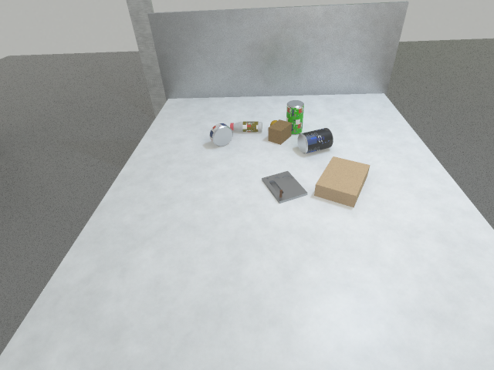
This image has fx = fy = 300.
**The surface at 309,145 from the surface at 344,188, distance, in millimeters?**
249 mm

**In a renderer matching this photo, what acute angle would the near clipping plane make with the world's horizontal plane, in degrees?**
52°

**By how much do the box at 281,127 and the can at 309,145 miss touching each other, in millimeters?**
63 mm

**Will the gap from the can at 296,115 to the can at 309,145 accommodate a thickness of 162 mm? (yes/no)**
no

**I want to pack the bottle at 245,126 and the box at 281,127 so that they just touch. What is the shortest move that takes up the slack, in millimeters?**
54 mm

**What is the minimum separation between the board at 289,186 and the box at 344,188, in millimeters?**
20 mm

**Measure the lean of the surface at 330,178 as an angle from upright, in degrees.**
90°

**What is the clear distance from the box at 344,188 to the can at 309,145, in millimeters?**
86 mm

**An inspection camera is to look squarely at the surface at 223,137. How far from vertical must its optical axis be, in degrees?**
90°

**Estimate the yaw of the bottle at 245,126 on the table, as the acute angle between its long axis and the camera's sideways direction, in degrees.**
6°

